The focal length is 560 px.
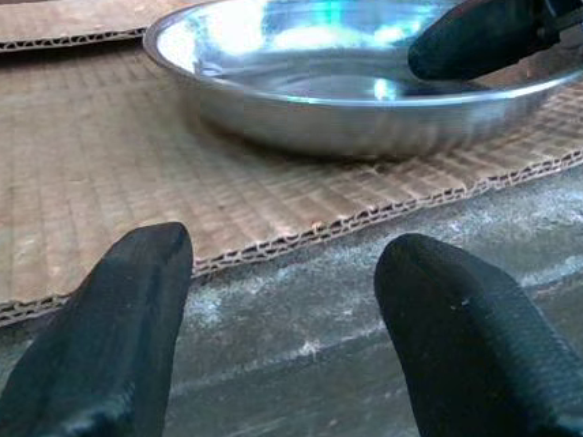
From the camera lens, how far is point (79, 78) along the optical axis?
0.26 m

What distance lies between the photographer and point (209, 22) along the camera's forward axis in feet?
0.80

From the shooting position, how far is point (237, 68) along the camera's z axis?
249 millimetres

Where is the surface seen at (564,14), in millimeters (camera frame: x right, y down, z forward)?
(91, -69, 191)

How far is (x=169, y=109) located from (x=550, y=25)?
142 millimetres

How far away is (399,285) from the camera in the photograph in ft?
0.31

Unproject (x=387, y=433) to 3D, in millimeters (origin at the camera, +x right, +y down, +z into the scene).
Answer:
(26, 59, 157)

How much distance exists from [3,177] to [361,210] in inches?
4.52

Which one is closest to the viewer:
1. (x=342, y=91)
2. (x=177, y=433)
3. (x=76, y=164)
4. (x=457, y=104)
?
(x=177, y=433)

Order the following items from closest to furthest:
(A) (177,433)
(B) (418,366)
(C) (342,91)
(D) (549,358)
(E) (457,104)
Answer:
(D) (549,358), (B) (418,366), (A) (177,433), (E) (457,104), (C) (342,91)

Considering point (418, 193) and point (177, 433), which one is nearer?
point (177, 433)

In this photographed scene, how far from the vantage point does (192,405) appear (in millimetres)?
121

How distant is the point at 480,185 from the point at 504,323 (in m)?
0.10

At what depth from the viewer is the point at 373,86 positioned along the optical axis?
0.25 m

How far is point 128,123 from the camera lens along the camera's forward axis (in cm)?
21.1

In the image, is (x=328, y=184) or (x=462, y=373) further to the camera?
(x=328, y=184)

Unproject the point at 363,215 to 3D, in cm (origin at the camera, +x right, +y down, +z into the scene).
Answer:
(1.9, -0.1, 15.3)

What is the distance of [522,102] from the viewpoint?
161mm

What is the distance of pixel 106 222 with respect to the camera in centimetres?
15.0

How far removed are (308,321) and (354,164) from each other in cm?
6.4

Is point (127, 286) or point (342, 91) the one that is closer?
point (127, 286)

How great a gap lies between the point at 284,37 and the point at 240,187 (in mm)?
123

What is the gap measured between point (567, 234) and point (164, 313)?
12.5 cm
